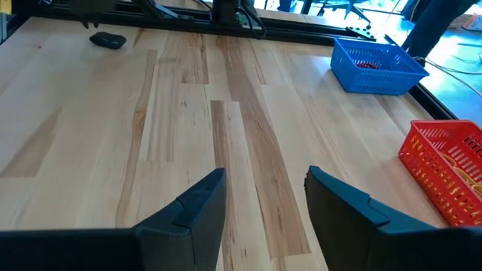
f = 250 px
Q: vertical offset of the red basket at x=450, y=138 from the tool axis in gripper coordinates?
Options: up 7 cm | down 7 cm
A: down 7 cm
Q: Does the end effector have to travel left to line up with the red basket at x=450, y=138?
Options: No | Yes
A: No
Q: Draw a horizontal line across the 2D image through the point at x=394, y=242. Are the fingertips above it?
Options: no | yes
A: yes
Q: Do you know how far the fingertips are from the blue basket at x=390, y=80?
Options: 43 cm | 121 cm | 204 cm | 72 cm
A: 43 cm
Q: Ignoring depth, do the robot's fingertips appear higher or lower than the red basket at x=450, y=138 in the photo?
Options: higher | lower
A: lower
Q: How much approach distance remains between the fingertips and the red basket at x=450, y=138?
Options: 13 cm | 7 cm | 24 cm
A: 24 cm
